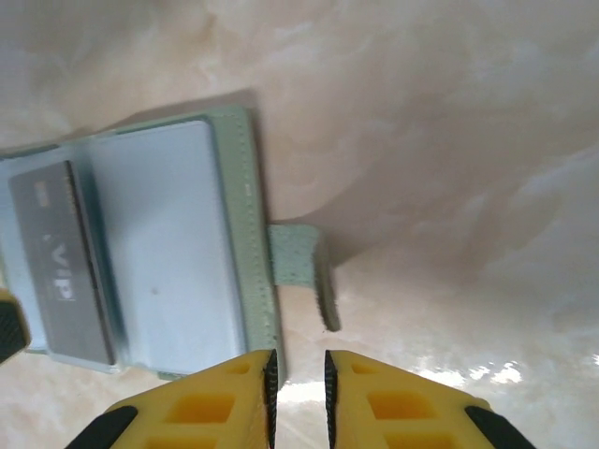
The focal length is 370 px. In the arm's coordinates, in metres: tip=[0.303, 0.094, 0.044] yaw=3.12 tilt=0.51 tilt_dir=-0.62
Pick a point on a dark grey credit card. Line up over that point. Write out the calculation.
Dark grey credit card: at (51, 210)
Going straight down, the gripper lands at: (344, 317)
Offset right in the picture ≈ -0.132 m
Offset up in the picture ≈ 0.032 m
Picture right, in the arm's axes = (cos(yaw), sin(yaw)) = (cos(3.12), sin(3.12)) = (-1.000, 0.022)
Picture up, in the arm's axes = (-sin(yaw), cos(yaw)) = (-0.022, -1.000)
Move = offset right * picture right + offset up * picture up = -0.132 * (-1.000, 0.022) + 0.032 * (-0.022, -1.000) = (0.131, -0.035) m
Goal = tip + move = (0.303, 0.094) + (0.131, -0.035) = (0.434, 0.059) m
Distance to move = sqrt(0.131^2 + (-0.035)^2) = 0.136 m
Lined up already (within 0.02 m)? 0.136 >= 0.02, so no
